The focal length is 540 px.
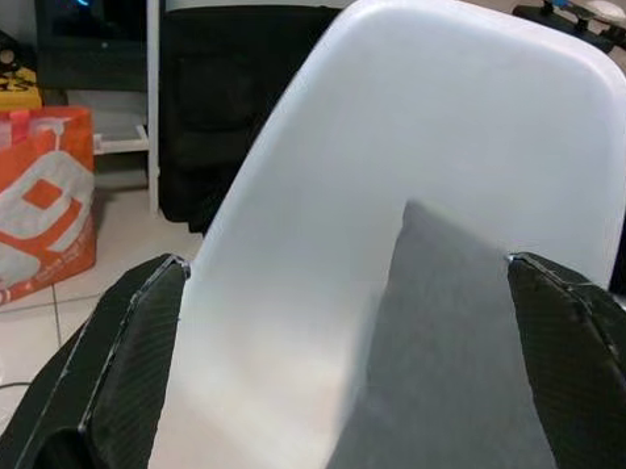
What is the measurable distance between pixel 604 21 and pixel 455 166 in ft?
1.576

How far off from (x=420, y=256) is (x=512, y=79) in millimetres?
171

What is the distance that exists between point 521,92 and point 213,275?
1.054 feet

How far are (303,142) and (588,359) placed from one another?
0.398 m

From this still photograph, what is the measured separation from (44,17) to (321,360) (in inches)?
39.00

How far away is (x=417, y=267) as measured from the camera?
1.629 ft

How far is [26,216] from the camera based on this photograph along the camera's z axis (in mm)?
941

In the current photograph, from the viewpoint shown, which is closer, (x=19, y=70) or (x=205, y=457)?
(x=205, y=457)

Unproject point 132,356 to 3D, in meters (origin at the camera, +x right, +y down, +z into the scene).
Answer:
(-0.027, 0.018, 0.080)

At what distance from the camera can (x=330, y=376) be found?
551 millimetres

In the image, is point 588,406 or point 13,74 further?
point 13,74

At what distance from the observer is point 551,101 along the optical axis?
0.431m

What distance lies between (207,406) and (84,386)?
47.6 centimetres

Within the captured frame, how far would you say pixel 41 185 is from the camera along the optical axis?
94.2cm

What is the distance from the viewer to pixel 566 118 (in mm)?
431

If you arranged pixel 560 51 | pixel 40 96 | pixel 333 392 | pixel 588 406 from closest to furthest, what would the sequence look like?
pixel 588 406
pixel 560 51
pixel 333 392
pixel 40 96

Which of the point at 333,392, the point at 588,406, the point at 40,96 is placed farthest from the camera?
the point at 40,96

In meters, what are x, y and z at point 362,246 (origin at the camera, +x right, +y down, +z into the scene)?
(0.046, 0.011, 0.509)

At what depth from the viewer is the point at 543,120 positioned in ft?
1.429

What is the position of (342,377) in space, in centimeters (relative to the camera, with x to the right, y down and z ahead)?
(3.0, 14.5, 55.0)

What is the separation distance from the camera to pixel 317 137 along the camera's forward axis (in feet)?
1.518

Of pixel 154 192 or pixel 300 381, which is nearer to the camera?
pixel 300 381

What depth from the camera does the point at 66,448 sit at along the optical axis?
0.220 ft
